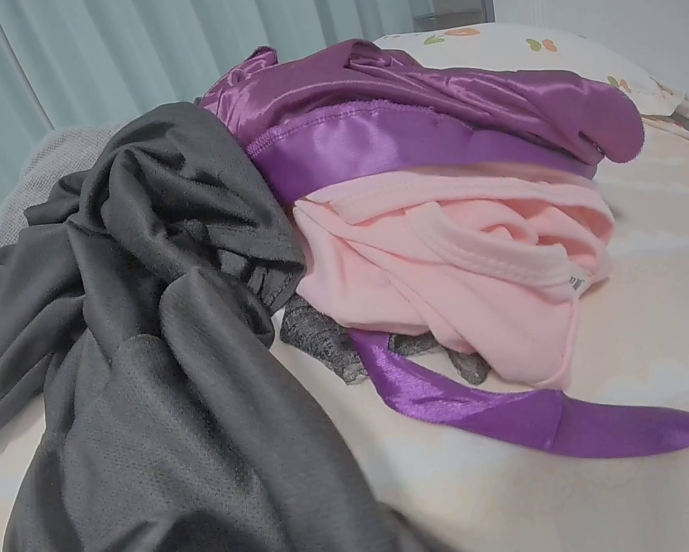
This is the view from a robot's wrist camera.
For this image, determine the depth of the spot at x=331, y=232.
0.136 metres from the camera.
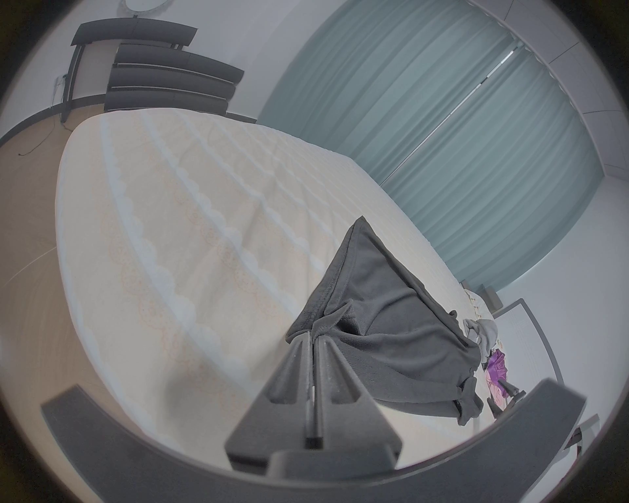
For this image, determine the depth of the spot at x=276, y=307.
0.147 metres from the camera.
